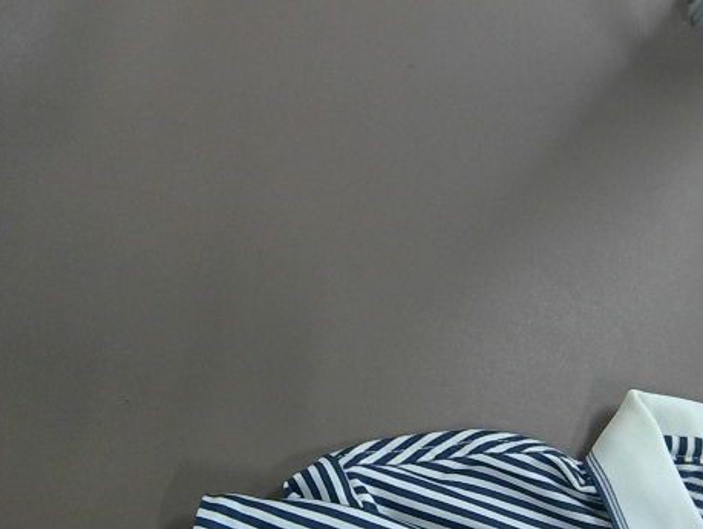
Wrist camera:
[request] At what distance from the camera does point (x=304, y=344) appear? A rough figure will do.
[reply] approximately 31 cm
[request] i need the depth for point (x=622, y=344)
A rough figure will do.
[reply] approximately 34 cm
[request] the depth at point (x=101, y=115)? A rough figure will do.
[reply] approximately 33 cm
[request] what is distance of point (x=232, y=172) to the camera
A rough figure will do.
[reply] approximately 34 cm
